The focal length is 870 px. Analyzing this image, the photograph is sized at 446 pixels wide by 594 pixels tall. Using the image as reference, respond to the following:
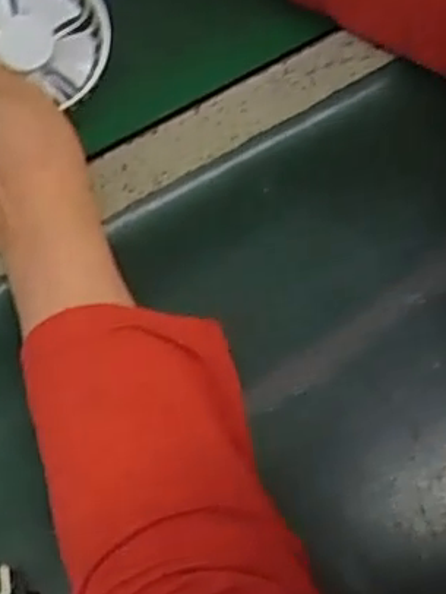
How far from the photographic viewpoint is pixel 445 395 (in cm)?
43.1

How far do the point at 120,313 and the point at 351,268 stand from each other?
13.2 centimetres

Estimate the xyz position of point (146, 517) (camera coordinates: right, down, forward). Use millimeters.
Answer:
(-28, 81, 329)

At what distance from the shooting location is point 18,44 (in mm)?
453

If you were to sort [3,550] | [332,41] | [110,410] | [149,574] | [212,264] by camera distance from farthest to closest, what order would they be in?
[332,41], [212,264], [3,550], [110,410], [149,574]

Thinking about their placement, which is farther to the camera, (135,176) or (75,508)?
(135,176)

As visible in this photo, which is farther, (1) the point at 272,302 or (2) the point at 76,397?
(1) the point at 272,302

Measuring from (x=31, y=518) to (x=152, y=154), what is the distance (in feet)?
0.634

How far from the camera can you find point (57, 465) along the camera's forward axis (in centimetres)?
35.0

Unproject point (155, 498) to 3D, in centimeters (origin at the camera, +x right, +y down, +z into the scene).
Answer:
(-2.5, 7.5, 33.3)

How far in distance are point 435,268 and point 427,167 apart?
0.180 ft

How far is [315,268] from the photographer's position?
0.445m

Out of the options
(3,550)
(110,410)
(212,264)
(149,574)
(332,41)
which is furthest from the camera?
(332,41)

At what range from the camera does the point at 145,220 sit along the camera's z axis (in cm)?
42.8

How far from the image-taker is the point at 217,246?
0.437m

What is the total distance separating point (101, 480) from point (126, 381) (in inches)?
1.65

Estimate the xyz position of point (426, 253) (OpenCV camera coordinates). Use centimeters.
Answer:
(10.5, -2.3, 45.0)

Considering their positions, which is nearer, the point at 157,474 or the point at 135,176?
the point at 157,474

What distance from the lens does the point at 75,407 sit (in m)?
0.357

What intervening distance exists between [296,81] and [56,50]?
0.135 m

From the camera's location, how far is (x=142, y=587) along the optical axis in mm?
318

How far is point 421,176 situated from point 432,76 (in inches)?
2.43

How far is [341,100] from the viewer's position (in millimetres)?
468
